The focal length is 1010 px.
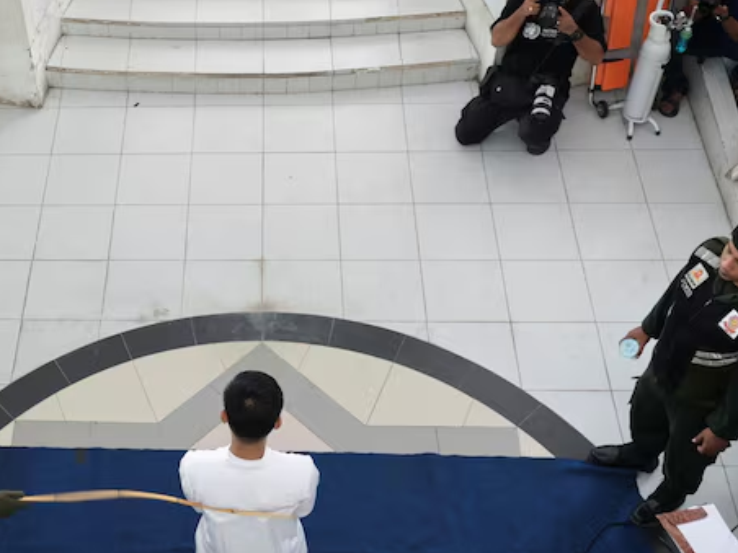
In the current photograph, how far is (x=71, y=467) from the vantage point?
4691 millimetres

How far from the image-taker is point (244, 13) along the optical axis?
7104 mm

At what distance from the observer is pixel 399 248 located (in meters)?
5.94

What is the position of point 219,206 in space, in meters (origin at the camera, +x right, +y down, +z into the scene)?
(-0.90, -0.42, 6.08)

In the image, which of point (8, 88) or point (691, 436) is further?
point (8, 88)

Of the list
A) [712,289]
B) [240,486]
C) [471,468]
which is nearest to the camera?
[240,486]

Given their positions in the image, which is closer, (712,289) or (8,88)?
(712,289)

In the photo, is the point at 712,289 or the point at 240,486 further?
the point at 712,289

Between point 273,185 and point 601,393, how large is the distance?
2.29m

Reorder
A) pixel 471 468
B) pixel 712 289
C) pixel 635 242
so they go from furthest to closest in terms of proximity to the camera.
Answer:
1. pixel 635 242
2. pixel 471 468
3. pixel 712 289

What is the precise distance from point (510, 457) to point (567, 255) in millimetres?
1477

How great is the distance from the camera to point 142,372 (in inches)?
203

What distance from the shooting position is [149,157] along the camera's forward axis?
6365 millimetres

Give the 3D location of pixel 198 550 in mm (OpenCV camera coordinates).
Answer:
(-597, 965, 3472)

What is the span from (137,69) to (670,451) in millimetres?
4246

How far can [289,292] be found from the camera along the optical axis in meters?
5.63

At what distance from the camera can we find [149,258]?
574 cm

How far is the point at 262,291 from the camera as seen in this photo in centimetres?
562

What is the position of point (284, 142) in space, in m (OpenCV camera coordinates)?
(-0.55, -0.86, 6.54)

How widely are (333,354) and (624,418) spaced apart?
1.47 meters

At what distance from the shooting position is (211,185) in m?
6.21

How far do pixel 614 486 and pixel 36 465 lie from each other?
8.97 ft

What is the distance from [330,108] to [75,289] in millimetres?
2229
